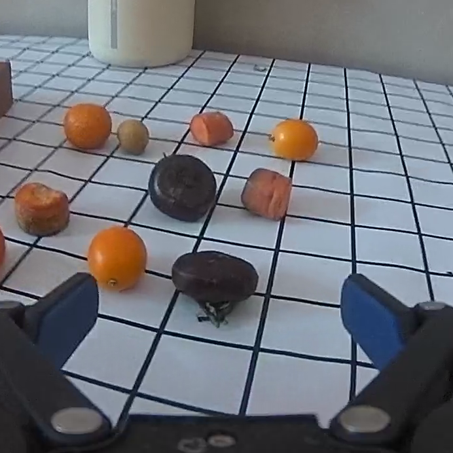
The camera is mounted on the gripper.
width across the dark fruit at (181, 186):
4.4 cm
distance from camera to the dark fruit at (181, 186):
30.1 cm
